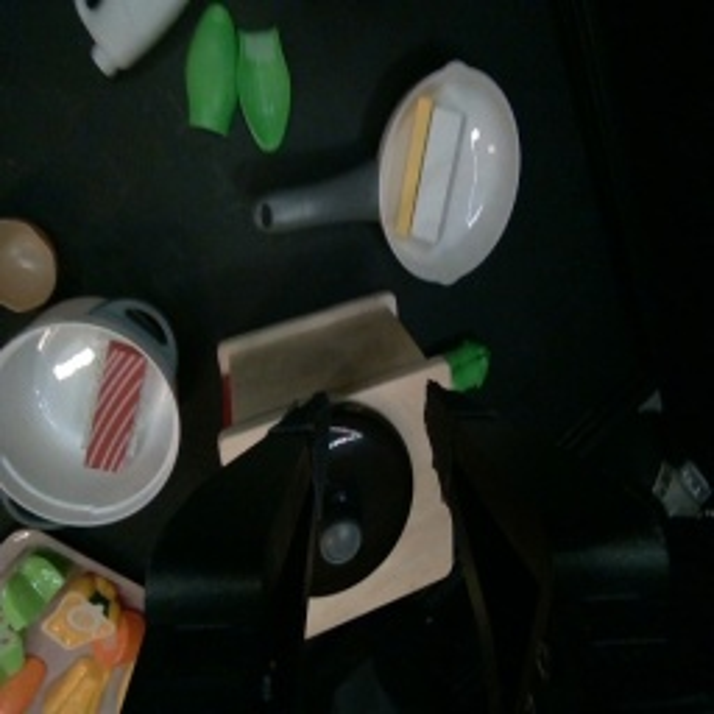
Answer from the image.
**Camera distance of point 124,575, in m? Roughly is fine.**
0.41 m

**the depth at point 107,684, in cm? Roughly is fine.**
42 cm

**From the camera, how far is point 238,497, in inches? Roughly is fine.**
3 in

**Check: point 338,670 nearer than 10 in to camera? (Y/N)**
N

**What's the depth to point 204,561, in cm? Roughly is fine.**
7 cm

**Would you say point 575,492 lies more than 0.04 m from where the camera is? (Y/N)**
Y

